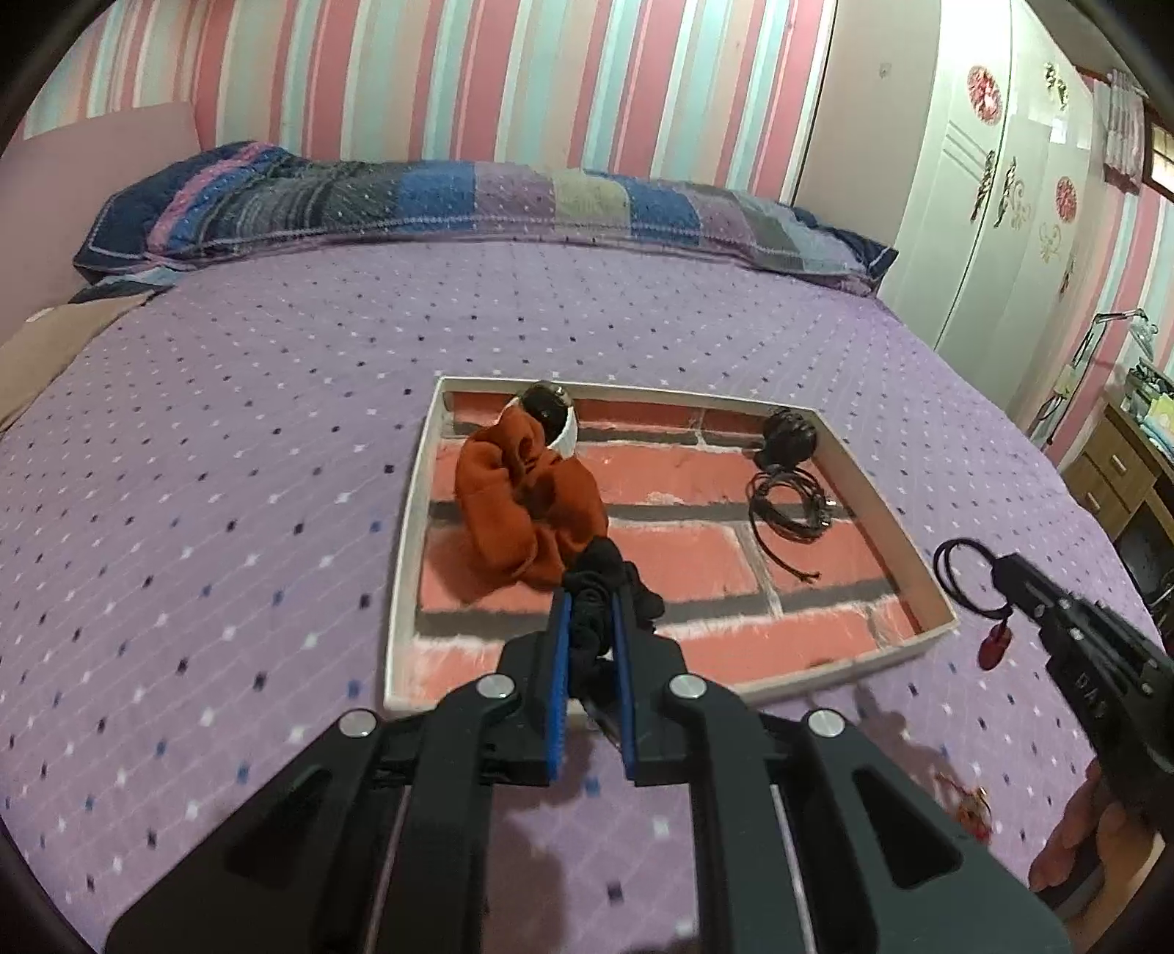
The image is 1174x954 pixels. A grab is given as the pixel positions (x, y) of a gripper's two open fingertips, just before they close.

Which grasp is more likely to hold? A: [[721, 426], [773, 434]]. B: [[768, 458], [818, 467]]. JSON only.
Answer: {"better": "B", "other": "finger_hits_object"}

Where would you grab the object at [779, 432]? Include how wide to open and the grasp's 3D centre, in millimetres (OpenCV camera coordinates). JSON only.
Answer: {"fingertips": [[740, 437], [824, 470]], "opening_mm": 78, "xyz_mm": [161, -23, 348]}

